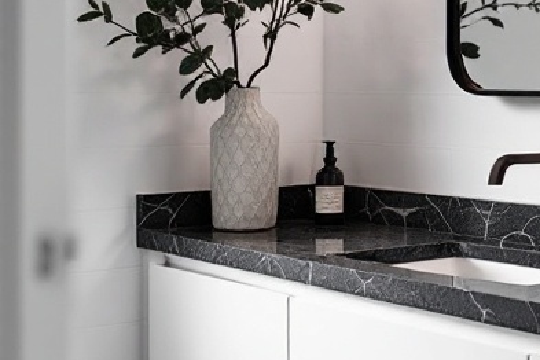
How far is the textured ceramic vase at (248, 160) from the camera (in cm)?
252.1
